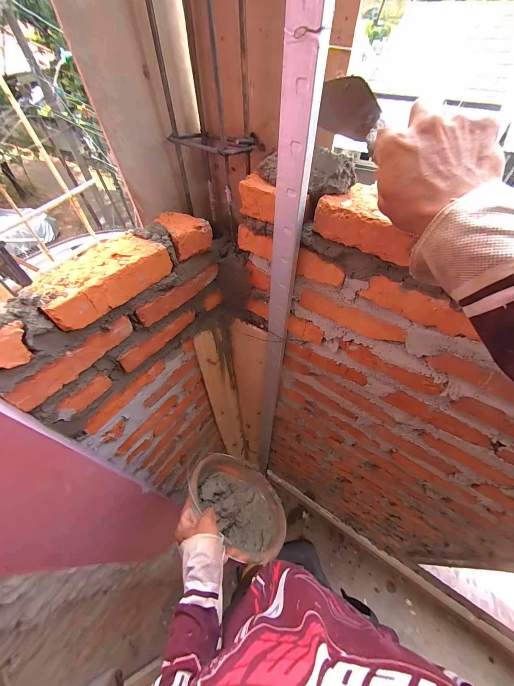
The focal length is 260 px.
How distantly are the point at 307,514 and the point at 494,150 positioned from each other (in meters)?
2.057

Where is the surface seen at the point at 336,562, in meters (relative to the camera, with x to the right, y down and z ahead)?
(0.492, 1.363, 1.633)

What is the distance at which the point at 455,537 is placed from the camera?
820mm

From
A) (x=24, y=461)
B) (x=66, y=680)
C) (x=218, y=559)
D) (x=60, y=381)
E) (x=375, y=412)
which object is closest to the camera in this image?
(x=24, y=461)

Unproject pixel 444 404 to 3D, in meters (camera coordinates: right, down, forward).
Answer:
(0.344, 0.112, 0.481)

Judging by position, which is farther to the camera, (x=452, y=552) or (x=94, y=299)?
(x=452, y=552)

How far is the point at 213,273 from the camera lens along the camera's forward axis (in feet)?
1.828

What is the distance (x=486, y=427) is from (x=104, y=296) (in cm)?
66.8

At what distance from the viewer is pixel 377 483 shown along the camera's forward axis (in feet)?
2.862

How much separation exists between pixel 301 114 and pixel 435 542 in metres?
1.337

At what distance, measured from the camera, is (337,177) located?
0.359 m

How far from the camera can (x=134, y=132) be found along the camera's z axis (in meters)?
0.415

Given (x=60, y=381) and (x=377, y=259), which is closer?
(x=377, y=259)

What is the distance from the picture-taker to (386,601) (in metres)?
1.538

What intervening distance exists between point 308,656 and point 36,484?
392mm

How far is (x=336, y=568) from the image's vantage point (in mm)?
1617

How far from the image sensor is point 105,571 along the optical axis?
69.3cm

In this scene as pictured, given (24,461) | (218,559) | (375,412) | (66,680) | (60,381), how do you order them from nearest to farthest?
1. (24,461)
2. (60,381)
3. (218,559)
4. (375,412)
5. (66,680)

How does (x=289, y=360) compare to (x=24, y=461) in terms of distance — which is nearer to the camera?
(x=24, y=461)

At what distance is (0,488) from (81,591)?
552mm

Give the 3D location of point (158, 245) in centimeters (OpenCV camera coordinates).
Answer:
(-16.3, -16.1, 43.4)

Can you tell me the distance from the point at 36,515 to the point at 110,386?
0.212 meters

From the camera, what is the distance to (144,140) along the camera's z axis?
43.2 cm
